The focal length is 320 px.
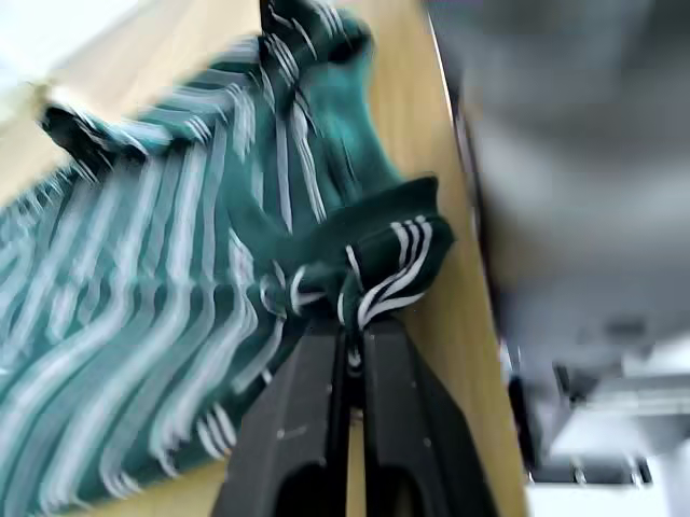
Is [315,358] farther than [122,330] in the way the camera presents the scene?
No

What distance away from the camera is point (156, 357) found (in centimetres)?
15.2

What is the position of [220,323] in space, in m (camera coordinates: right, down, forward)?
(-0.059, 0.021, 0.149)

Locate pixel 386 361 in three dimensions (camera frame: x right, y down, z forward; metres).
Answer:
(0.008, 0.018, 0.069)

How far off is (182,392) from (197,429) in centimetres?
1.8

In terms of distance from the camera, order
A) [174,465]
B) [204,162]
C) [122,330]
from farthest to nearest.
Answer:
1. [204,162]
2. [122,330]
3. [174,465]

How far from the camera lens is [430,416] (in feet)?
0.193

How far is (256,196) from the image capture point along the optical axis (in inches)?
7.54

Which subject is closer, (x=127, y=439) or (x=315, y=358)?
(x=315, y=358)

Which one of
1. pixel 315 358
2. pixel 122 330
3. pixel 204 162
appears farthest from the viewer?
pixel 204 162

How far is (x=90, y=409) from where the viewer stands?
14.9cm

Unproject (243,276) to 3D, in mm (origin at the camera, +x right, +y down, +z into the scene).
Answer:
(-52, -1, 159)

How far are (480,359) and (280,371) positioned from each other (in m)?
0.078

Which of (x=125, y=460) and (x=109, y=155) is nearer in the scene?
(x=125, y=460)

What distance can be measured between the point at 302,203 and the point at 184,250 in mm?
73

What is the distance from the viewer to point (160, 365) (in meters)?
0.149

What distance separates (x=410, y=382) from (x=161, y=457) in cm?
12.0

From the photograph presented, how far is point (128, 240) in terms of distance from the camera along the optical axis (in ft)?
0.677

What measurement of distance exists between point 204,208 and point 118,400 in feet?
0.368

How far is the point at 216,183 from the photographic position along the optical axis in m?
0.211

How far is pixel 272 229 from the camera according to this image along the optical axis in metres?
0.172

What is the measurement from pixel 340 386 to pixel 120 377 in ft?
0.461

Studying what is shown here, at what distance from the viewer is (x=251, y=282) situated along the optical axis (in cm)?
15.4
